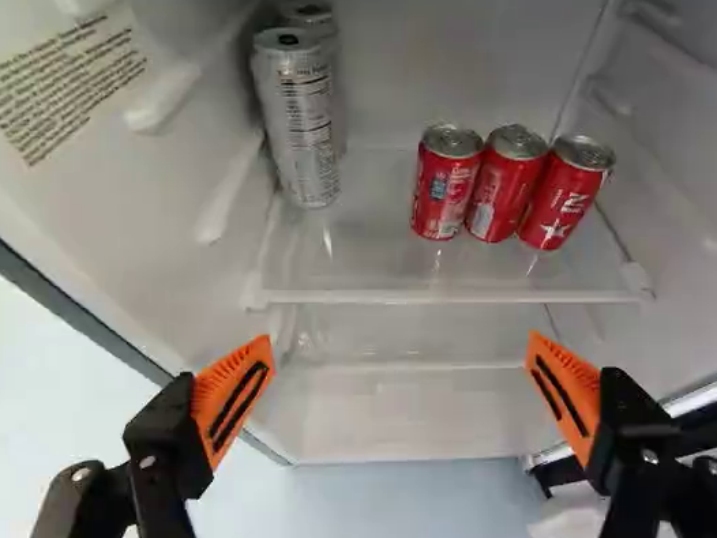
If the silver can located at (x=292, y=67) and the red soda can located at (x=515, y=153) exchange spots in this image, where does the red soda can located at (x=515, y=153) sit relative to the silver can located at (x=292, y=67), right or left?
Left
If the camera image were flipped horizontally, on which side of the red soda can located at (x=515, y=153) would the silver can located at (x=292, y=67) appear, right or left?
Right
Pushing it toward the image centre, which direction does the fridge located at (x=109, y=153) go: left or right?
Right
